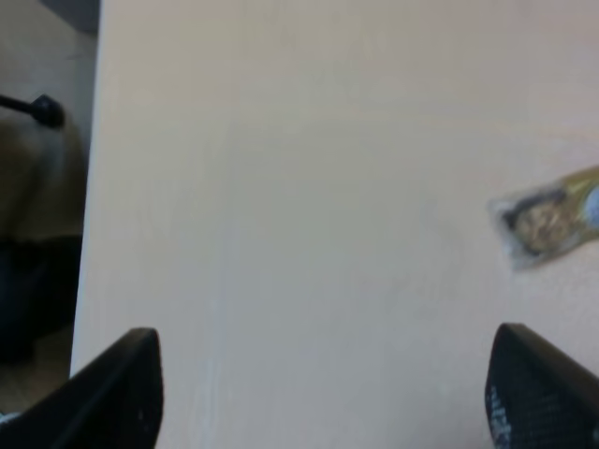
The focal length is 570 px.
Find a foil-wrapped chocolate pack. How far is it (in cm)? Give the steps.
Position in the image: (552, 217)
Edges: (543, 186), (566, 252)
Apparent span = sqrt((566 - 543)**2 + (252 - 186)**2) = 70 px
True span ~ 4.4 cm
Depth = focal length * true span / apparent span = 570 * 4.4 / 70 = 35.8 cm
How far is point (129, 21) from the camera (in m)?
0.431
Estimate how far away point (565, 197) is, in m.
0.342
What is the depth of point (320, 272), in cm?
38.2
